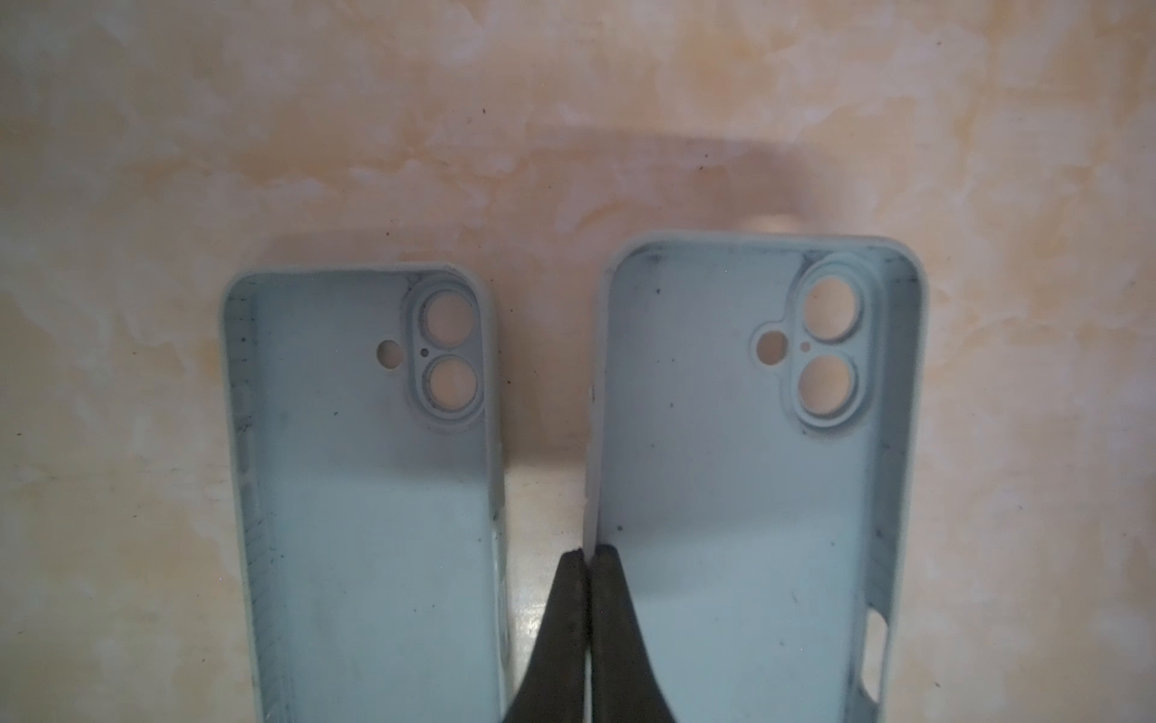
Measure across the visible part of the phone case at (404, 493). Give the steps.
Actual size: about 7.8 cm
Opposite edges: (237, 502), (502, 489)
Apparent size = sqrt((502 - 237)^2 + (502 - 489)^2) = 265 px
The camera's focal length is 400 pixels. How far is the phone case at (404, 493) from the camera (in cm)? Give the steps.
Distance = focal length * actual size / apparent size = 400 * 7.8 / 265 = 11.8 cm
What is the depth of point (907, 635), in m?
0.130
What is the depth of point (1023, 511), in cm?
12.7
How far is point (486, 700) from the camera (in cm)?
12.8
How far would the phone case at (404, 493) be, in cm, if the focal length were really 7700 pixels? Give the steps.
Distance = focal length * actual size / apparent size = 7700 * 7.8 / 265 = 226.6 cm
